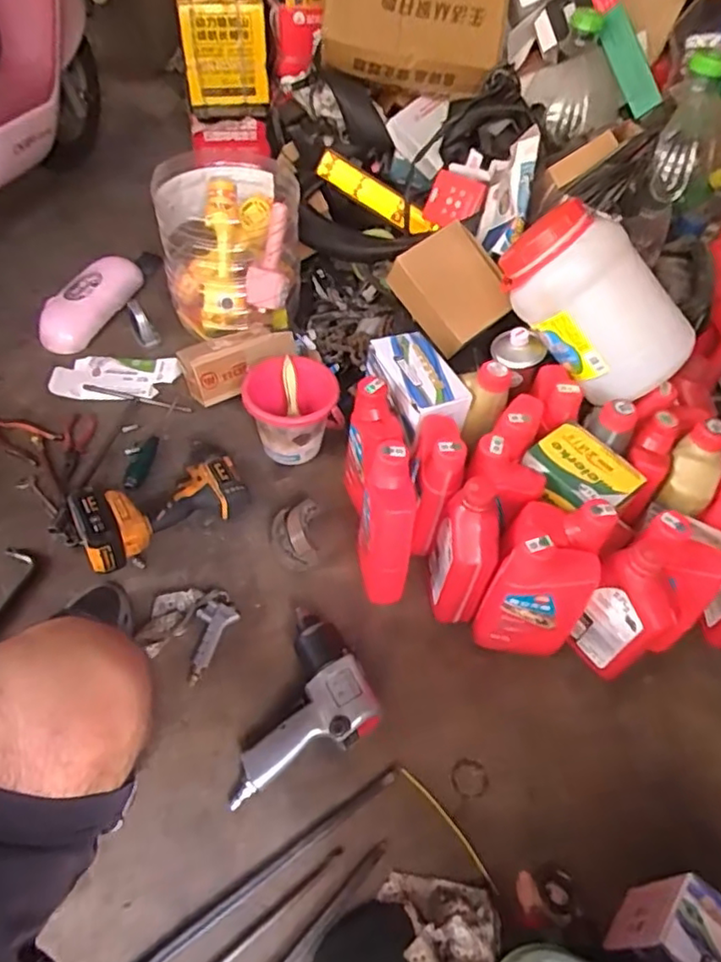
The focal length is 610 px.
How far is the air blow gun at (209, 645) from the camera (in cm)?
81.7
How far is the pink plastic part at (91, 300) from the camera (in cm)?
119.7
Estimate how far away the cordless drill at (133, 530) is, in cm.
89.8
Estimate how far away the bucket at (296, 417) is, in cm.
100.2
